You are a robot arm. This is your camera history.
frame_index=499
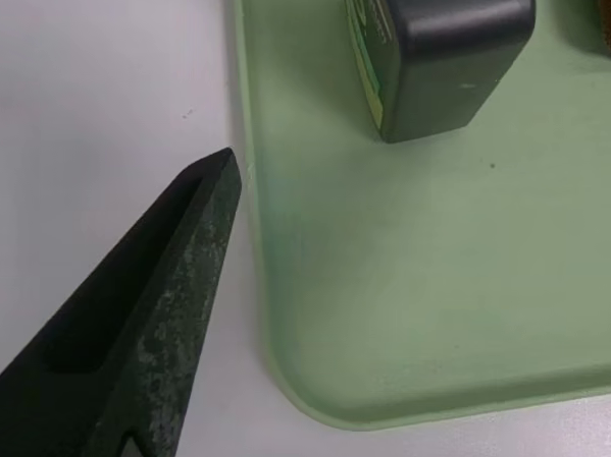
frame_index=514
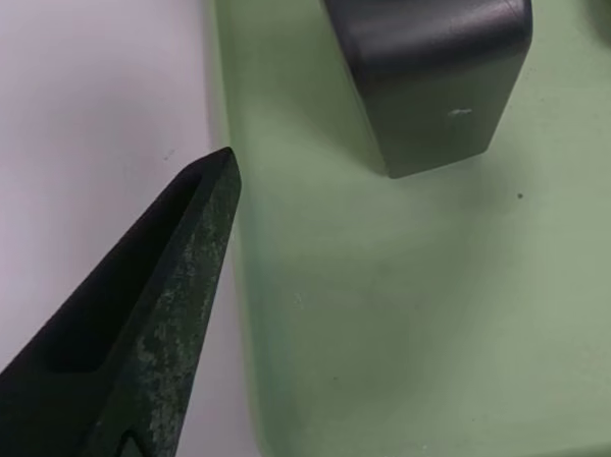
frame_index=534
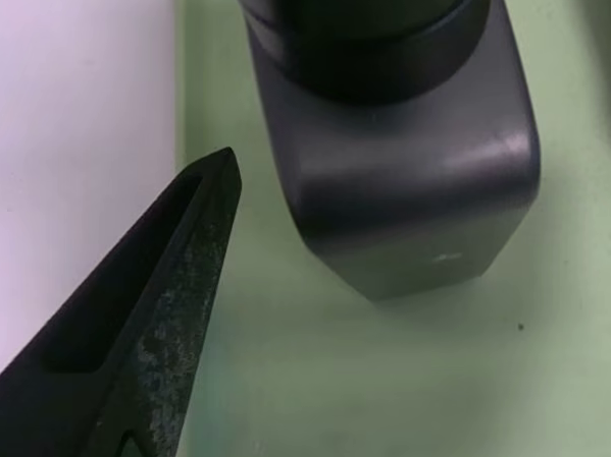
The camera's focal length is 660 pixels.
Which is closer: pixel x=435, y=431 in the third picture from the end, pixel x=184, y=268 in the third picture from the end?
Pixel x=184, y=268 in the third picture from the end
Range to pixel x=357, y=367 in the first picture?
234 mm
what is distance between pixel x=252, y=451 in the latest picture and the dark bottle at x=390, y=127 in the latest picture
122 mm
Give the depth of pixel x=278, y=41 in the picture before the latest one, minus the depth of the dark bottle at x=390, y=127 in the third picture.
138 mm
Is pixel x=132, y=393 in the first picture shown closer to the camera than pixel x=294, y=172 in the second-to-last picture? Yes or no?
Yes
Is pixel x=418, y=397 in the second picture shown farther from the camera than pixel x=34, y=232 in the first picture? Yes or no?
No
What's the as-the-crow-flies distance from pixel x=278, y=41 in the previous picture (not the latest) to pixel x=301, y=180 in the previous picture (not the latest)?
48 mm
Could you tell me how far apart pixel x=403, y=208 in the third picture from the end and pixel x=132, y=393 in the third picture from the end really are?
168 mm
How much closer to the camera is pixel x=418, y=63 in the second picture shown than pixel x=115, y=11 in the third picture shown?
107 mm
